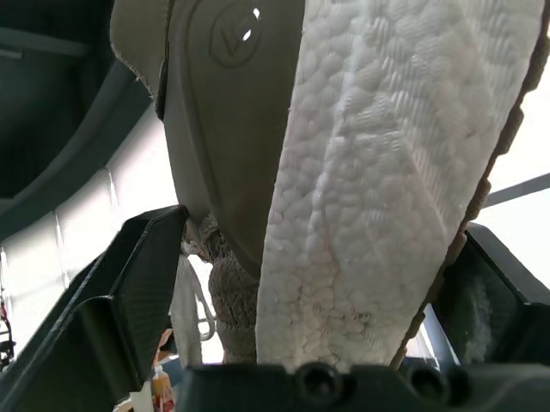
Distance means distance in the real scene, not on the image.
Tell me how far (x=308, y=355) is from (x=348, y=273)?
0.024 m

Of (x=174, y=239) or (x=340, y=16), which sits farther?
(x=174, y=239)

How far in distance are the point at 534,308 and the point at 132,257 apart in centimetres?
7.9

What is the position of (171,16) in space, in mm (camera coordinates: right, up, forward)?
(-29, 52, 92)

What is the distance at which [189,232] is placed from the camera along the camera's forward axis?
103mm

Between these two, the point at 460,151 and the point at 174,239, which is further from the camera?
the point at 174,239

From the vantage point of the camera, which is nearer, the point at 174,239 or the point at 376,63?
the point at 376,63

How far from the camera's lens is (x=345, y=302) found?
0.069 metres

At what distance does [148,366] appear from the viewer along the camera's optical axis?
0.075m

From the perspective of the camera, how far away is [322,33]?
0.063 meters

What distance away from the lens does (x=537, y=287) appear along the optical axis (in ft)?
0.212

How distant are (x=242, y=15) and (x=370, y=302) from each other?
0.258 feet

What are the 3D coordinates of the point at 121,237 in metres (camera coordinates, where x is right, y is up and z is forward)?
(-0.035, -0.007, 0.075)

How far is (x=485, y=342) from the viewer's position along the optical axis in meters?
0.069

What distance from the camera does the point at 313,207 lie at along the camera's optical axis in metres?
0.063

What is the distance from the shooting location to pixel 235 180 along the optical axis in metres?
0.089

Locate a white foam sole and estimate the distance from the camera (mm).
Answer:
(379, 172), 62 mm
